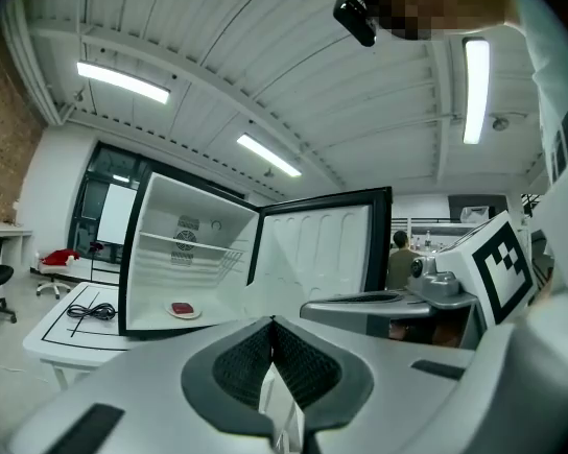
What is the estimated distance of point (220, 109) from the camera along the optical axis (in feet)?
5.88

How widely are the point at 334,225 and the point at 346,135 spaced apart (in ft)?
7.69

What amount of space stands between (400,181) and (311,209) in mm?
3519

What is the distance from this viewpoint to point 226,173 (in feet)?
11.25

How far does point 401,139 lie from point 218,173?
3448 millimetres

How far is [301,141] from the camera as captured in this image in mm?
2410

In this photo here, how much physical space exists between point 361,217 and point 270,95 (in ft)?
6.73

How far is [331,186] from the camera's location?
360.2 cm

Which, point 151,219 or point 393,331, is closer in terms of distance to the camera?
point 393,331

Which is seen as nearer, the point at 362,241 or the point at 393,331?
the point at 393,331

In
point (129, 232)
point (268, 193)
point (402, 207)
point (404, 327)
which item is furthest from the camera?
point (268, 193)

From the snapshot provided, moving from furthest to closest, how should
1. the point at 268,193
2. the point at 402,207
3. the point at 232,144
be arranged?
the point at 268,193
the point at 402,207
the point at 232,144

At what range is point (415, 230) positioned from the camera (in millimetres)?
2813

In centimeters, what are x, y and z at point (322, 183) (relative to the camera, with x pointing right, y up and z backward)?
(88.1, 101.6, -359.0)

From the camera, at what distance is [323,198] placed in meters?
0.41

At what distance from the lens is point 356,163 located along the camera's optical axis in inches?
107.01

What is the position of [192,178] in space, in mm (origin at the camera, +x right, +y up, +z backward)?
(-261, 142, -409)

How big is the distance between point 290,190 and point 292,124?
7.386 feet

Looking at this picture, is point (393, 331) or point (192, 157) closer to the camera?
point (393, 331)

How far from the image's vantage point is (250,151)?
276.5 cm

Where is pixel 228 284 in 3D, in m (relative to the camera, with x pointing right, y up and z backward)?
(-0.228, -0.235, -0.599)

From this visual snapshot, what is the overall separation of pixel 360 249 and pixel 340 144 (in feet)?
8.36

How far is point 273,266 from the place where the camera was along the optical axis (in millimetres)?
474
